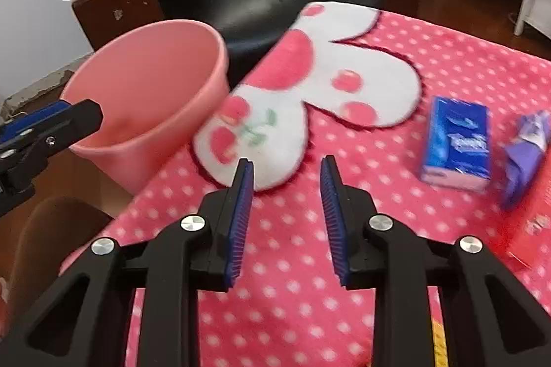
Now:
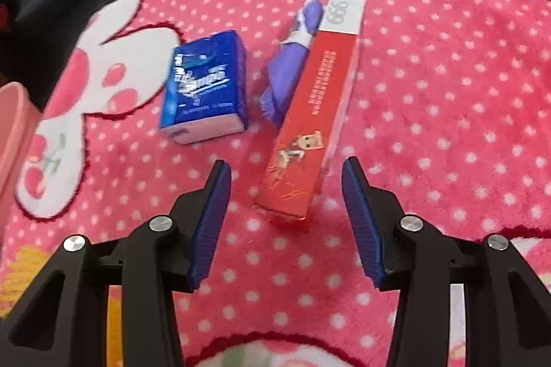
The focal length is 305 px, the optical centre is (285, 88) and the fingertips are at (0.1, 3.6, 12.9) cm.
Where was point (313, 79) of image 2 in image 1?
[548, 179]
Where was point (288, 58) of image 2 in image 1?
[531, 155]
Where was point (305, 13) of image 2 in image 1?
[543, 123]
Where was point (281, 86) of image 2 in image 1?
[525, 174]
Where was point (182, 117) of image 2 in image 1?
[449, 165]
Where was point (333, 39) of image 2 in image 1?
out of view
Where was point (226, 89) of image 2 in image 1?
[487, 159]
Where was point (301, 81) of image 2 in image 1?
[542, 178]
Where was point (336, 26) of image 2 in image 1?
out of view
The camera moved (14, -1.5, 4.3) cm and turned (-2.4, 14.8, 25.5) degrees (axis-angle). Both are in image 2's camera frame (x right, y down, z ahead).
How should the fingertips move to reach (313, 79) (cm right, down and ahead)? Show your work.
In image 1: (548, 179)
Lens distortion: too large to triangulate
Estimated depth ~ 15.2 cm
Right of the camera = (x - centre x) * depth / focal length = (313 - 285) * 15.2 / 305 = 1.4 cm
Down from the camera = (y - centre y) * depth / focal length = (79 - 88) * 15.2 / 305 = -0.4 cm
Offset = (right, down, depth) - fingertips = (1.4, -0.4, 15.2) - (0.1, 3.6, 12.9) = (1.3, -4.0, 2.3) cm
Between the fingers? no
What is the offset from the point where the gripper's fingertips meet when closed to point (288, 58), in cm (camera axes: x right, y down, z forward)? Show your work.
In image 1: (531, 155)
Lens distortion: too large to triangulate
Estimated depth ~ 17.4 cm
Right of the camera = (x - centre x) * depth / focal length = (288 - 285) * 17.4 / 305 = 0.2 cm
Down from the camera = (y - centre y) * depth / focal length = (58 - 88) * 17.4 / 305 = -1.7 cm
Offset = (right, down, depth) - fingertips = (0.2, -1.7, 17.4) - (0.1, 3.6, 12.9) = (0.1, -5.3, 4.5) cm
Between the fingers? no
